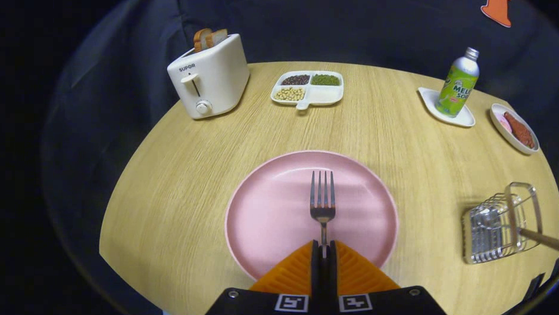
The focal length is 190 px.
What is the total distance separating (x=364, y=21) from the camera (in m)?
0.424

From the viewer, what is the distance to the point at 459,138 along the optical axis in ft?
0.841

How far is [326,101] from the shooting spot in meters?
0.355

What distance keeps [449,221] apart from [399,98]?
1.047 feet

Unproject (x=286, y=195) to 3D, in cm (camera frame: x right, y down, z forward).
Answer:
(0.7, 5.6, 24.8)

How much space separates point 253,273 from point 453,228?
0.260 metres

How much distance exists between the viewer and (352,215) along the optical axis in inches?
8.38

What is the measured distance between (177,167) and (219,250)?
0.198m

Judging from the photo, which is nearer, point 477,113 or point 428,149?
point 428,149

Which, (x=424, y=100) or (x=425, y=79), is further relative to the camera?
(x=425, y=79)

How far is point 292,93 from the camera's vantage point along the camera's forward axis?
1.292 ft

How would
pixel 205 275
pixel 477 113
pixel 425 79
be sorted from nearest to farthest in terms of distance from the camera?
pixel 205 275, pixel 477 113, pixel 425 79

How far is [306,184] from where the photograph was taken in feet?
0.834

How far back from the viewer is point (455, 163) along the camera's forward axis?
0.741 feet

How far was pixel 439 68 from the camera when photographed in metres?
0.428

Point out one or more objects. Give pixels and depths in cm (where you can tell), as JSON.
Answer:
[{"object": "pink plate", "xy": [272, 210], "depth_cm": 23.8}, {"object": "wire cutlery holder", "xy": [498, 227]}, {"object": "green bottle", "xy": [458, 83], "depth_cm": 22.3}, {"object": "silver fork", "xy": [322, 203]}, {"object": "brown-handled utensil", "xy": [541, 237]}, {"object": "small dish", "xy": [514, 128]}]

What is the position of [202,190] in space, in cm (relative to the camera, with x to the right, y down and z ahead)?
(-12.4, 5.7, 28.8)

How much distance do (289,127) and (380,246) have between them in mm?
261
